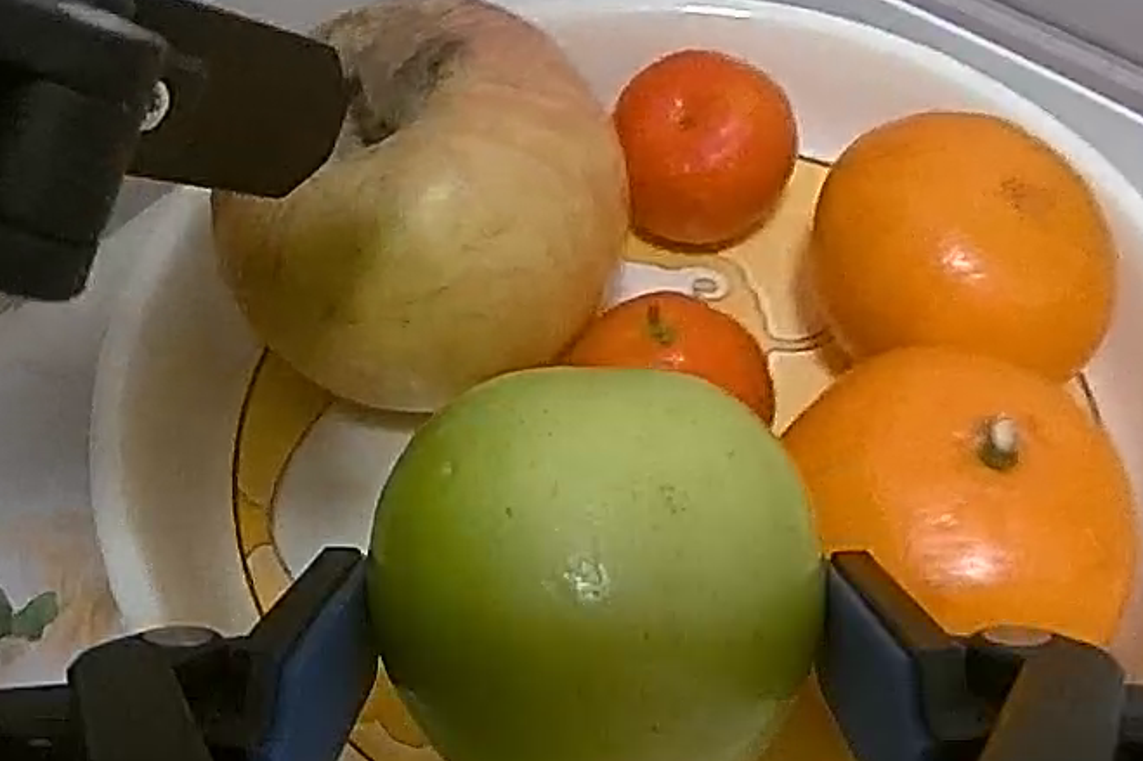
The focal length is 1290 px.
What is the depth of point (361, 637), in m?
0.12
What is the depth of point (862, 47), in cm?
26.9
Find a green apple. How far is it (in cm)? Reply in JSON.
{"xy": [597, 588], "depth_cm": 11.6}
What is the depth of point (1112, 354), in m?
0.23
